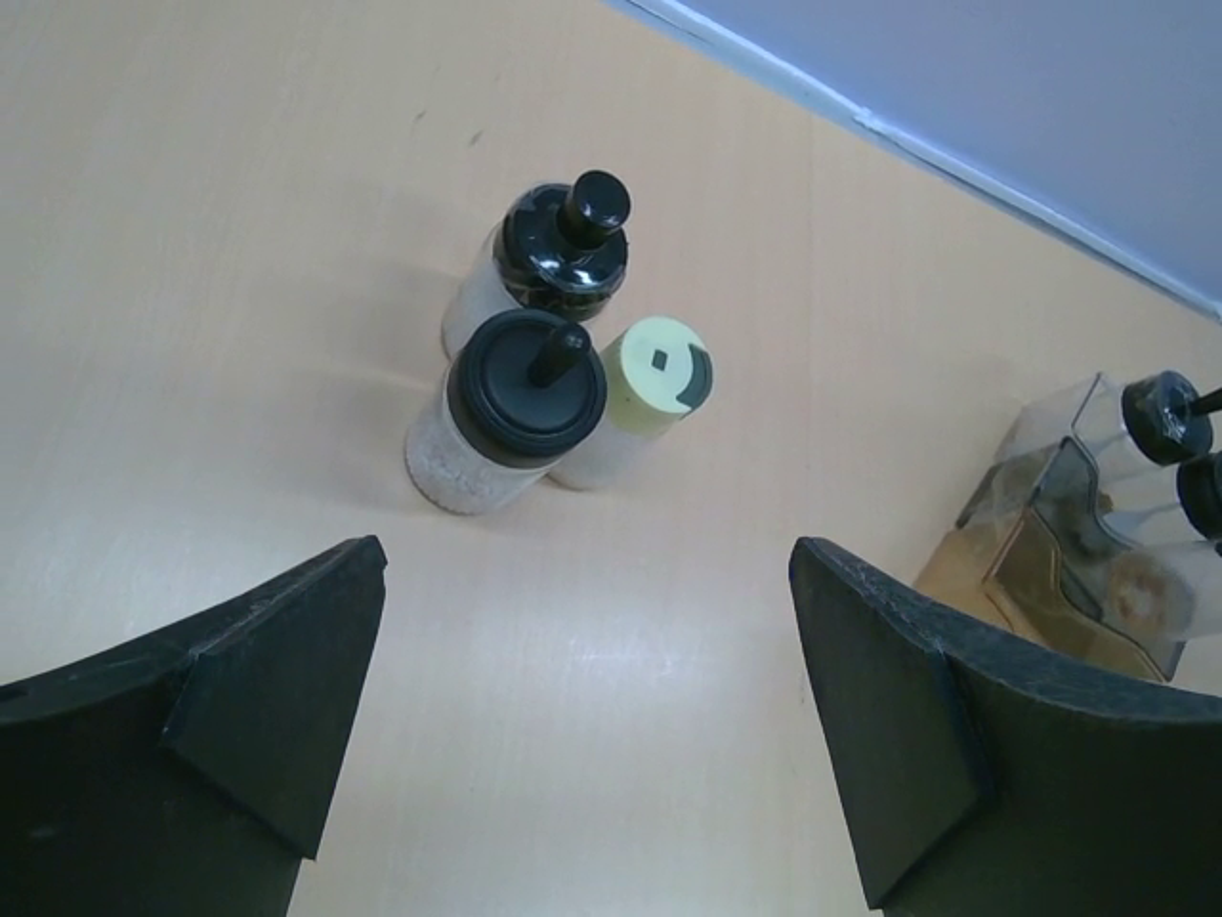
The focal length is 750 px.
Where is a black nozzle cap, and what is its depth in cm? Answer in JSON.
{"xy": [596, 209], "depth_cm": 29.0}
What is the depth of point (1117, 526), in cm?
52.4
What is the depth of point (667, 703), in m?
0.402
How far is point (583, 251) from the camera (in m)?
0.312
